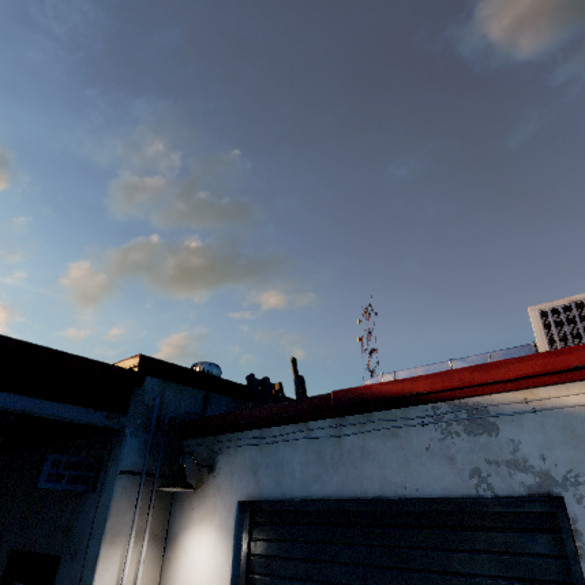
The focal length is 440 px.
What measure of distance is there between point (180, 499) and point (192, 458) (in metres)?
0.53

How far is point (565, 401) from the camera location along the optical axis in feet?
11.6

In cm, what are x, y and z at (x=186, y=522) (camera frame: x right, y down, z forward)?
(-139, 302, 603)

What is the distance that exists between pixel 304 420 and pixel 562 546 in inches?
104

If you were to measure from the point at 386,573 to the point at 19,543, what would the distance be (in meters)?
5.92

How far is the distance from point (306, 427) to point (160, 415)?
2533 millimetres

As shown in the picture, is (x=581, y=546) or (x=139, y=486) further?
(x=139, y=486)

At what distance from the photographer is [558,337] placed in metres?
4.56

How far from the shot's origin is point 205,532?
573cm

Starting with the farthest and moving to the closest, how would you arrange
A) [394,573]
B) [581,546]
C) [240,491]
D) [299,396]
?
[299,396] > [240,491] > [394,573] > [581,546]

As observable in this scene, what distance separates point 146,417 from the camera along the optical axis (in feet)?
21.1

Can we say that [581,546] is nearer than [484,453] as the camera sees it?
Yes

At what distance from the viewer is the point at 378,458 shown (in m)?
4.46

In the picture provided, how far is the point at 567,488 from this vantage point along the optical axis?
3.34 meters

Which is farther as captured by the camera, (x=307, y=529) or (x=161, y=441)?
(x=161, y=441)

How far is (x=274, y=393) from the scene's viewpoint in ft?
27.4

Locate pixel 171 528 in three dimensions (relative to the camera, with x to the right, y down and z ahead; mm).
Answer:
(-1630, 3174, 6198)

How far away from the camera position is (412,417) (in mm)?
4340

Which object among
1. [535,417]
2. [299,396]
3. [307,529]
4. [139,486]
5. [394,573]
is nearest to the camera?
[535,417]

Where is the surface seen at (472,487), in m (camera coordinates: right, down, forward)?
(1.52, 1.63, 3.79)

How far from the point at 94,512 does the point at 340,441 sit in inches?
137

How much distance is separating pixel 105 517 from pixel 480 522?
4.45m

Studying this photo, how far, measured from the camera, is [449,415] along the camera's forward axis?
162 inches
